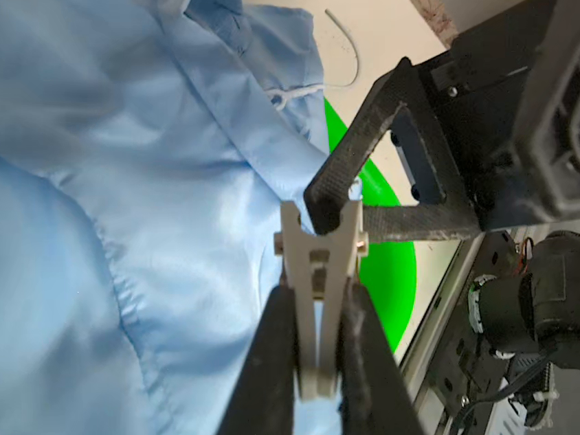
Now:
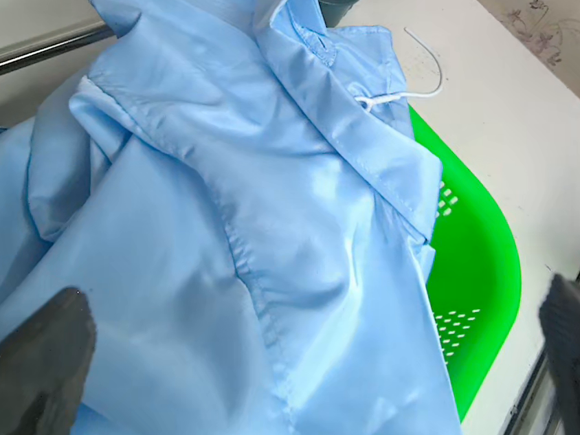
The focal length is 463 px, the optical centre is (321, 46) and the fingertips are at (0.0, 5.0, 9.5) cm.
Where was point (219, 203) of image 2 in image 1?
[103, 239]
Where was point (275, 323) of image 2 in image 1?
[169, 399]
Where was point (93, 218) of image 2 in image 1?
out of view
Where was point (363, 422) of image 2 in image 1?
out of view
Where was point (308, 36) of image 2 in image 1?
[225, 21]
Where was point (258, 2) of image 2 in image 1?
out of view
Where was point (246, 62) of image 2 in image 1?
[145, 48]
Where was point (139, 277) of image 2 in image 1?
out of view
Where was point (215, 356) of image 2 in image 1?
out of view
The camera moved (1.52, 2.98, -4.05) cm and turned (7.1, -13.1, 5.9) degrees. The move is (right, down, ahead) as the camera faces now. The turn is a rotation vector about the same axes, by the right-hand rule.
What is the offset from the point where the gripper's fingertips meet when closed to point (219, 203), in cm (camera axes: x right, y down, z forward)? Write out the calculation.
In image 1: (103, 239)
Lens distortion: small
With the camera's turn undone = (103, 239) rotated by (-7.1, 13.1, -5.9) degrees = (235, 309)
Shift in y = 309 − 203 = 106 px
Pixels from centre = 309 − 46 = 263 px
Depth = (focal length × move down − pixels from centre × move ahead) ÷ shift = (463 × 2.98 − 263 × (-4.05)) ÷ 106 = (1379.74 − (-1065.15)) ÷ 106 = 2444.89 ÷ 106 = 23.1 cm
Right of the camera ≈ -5.1 cm
Down from the camera ≈ 7.3 cm
From the fingertips = (right, down, depth) − fingertips = (-5.1, 7.3, 23.1) − (0.0, 5.0, 9.5) = (-5.1, 2.3, 13.6) cm
Between the fingers? no
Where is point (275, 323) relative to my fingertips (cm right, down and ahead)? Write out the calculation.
In image 1: (169, 399)
Lens distortion: small
With the camera's turn undone = (169, 399) rotated by (-7.1, 13.1, -5.9) degrees = (311, 492)
Shift in y = 492 − 323 = 169 px
Pixels from centre = 492 − 46 = 446 px
Depth = (focal length × move down − pixels from centre × move ahead) ÷ shift = (463 × 2.98 − 446 × (-4.05)) ÷ 169 = (1379.74 − (-1806.3)) ÷ 169 = 3186.04 ÷ 169 = 18.9 cm
Right of the camera ≈ -1.9 cm
Down from the camera ≈ 10.6 cm
From the fingertips = (right, down, depth) − fingertips = (-1.9, 10.6, 18.9) − (0.0, 5.0, 9.5) = (-1.9, 5.6, 9.4) cm
Between the fingers? no
